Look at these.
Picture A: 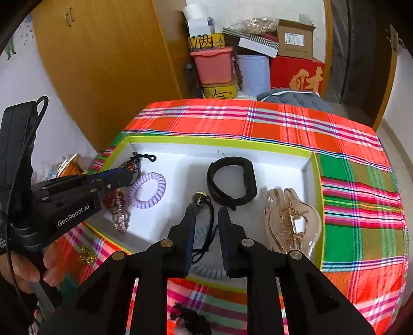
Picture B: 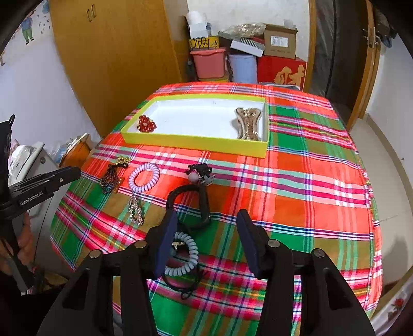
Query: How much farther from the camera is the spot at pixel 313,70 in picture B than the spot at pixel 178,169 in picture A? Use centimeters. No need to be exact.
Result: 90 centimetres
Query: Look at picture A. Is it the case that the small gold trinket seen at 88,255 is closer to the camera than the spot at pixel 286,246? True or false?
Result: False
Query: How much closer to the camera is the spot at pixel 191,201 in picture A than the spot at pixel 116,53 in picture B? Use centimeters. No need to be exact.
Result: 40 centimetres
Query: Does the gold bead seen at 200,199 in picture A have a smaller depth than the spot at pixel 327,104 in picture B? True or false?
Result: True
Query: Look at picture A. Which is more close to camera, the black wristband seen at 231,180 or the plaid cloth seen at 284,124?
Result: The black wristband
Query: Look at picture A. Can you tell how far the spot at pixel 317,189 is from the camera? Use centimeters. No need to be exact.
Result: 13 centimetres
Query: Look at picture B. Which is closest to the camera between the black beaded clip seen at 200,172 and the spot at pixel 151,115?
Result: The black beaded clip seen at 200,172
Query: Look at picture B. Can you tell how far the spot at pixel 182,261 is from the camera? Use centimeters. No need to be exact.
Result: 16 centimetres
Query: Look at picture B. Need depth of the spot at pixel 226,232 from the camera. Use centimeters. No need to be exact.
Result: 18 centimetres
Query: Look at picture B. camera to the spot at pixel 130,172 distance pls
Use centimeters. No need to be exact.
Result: 26 centimetres
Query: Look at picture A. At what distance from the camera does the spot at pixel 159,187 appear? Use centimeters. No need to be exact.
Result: 20 centimetres
